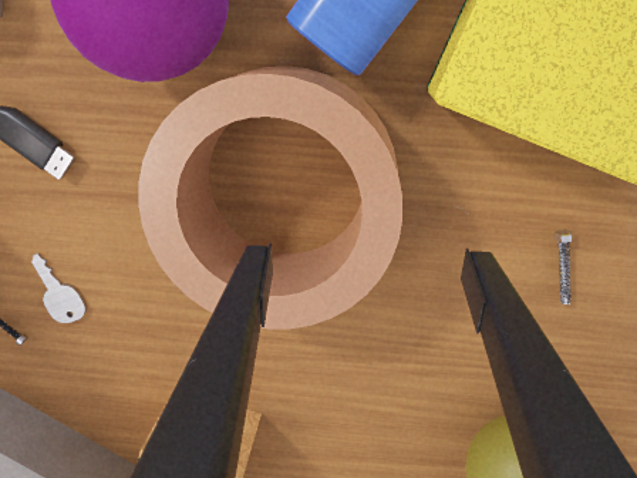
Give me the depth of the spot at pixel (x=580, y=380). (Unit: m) I'd estimate 0.295 metres.
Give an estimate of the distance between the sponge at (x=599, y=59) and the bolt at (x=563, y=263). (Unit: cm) 10.1 centimetres
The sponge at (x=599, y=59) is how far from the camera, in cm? That's 20.5 centimetres.
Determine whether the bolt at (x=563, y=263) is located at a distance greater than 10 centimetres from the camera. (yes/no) yes
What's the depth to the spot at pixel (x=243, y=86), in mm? Maybe 210 millimetres.
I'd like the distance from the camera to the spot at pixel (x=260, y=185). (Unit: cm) The depth is 27.4 centimetres.
